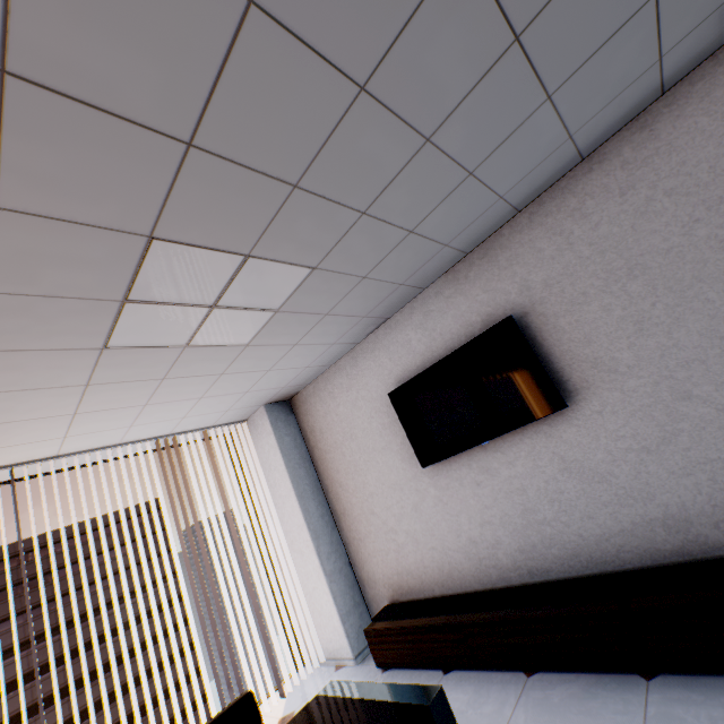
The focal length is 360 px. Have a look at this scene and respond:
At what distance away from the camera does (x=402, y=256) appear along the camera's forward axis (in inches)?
108

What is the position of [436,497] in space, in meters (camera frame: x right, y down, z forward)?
(0.72, 1.31, 3.51)

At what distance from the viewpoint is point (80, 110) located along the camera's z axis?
1.13 m

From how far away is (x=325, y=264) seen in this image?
2416 mm

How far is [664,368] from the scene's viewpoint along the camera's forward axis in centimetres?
234

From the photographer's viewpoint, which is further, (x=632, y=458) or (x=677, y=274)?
(x=632, y=458)

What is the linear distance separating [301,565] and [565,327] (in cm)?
383

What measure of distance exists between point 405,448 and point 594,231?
2.46 metres

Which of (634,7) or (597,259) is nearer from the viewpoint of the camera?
(634,7)

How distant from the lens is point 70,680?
1566 inches

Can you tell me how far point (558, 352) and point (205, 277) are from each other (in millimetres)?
2506

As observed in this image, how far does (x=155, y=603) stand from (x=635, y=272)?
62.7 meters

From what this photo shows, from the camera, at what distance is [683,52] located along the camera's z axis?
2.01 metres

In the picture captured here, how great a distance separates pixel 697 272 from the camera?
222cm

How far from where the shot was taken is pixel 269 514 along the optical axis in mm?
4688

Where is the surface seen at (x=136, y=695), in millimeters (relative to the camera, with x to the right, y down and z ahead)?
(-26457, 39056, 42438)

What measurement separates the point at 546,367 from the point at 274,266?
2.15 metres

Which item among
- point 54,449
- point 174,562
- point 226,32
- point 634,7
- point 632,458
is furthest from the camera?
point 174,562

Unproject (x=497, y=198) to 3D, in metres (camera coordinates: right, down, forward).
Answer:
(0.96, -1.16, 2.56)

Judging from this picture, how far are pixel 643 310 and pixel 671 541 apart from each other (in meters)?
1.52

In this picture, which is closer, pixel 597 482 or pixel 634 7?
pixel 634 7

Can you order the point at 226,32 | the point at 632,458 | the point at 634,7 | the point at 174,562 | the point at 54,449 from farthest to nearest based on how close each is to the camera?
1. the point at 174,562
2. the point at 54,449
3. the point at 632,458
4. the point at 634,7
5. the point at 226,32

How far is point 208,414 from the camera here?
4.12 metres
